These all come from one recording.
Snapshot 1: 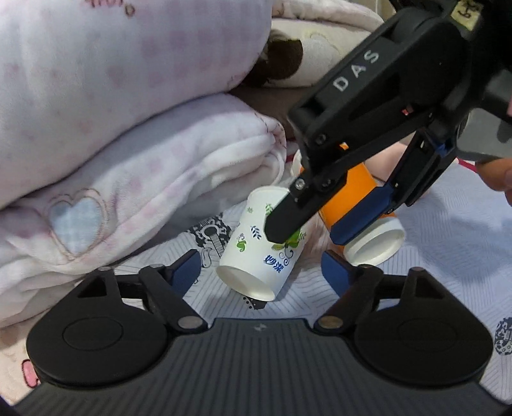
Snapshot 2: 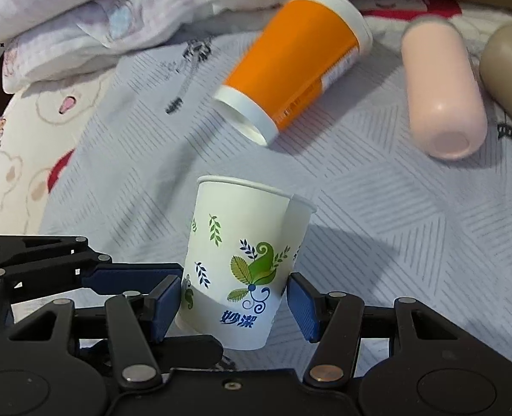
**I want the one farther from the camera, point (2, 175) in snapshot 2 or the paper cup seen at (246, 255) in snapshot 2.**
point (2, 175) in snapshot 2

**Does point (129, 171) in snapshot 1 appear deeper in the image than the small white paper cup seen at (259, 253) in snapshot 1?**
yes

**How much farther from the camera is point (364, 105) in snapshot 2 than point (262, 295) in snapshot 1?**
0.077 m

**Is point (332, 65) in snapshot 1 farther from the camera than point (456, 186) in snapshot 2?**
yes

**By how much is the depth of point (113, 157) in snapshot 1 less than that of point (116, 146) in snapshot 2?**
0.138 m

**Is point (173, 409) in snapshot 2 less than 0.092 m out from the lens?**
yes

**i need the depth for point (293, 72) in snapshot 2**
0.222 m

